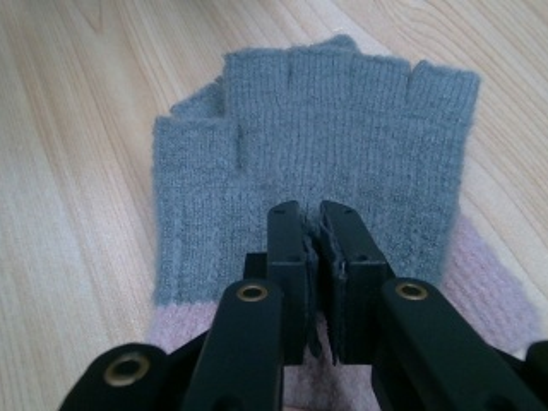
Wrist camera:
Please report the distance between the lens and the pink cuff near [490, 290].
12.7 centimetres

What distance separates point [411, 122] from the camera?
11.6 centimetres

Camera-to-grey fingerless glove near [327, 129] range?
12.0 centimetres

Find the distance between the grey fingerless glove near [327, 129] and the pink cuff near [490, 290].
7.9 centimetres

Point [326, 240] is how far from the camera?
8.8 centimetres

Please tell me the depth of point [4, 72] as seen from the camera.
17.8 centimetres

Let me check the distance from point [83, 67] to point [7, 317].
11.6 centimetres

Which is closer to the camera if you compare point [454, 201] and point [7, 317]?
point [454, 201]

